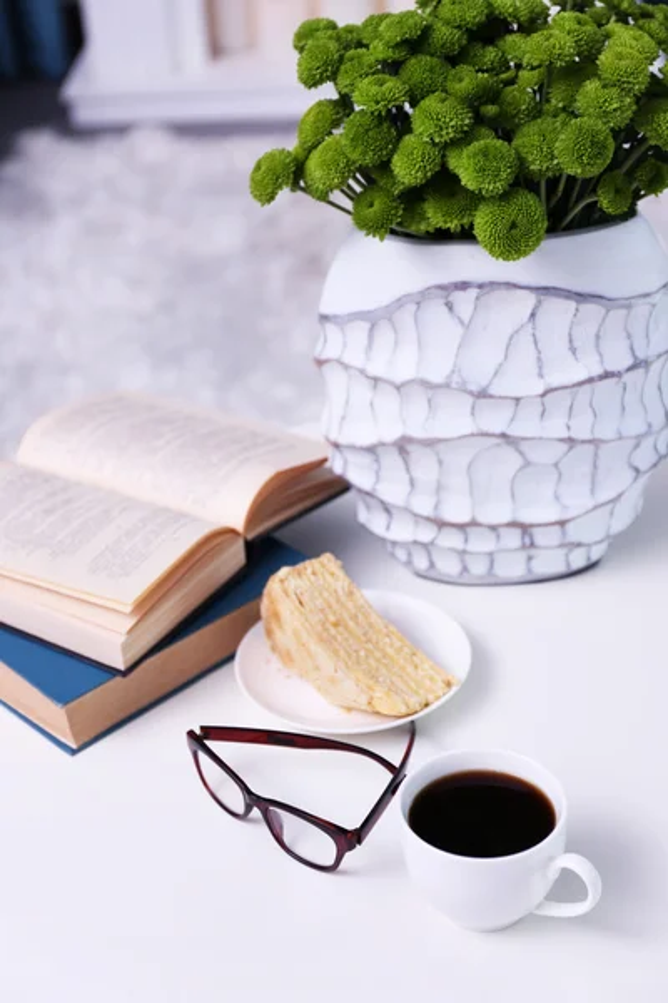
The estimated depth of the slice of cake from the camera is 102 cm.
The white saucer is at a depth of 100 cm.
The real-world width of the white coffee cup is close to 8 cm.
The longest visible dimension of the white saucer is 13 cm.
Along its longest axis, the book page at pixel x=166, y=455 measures 20 cm.
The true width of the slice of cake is 6 cm.
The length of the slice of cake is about 12 cm.
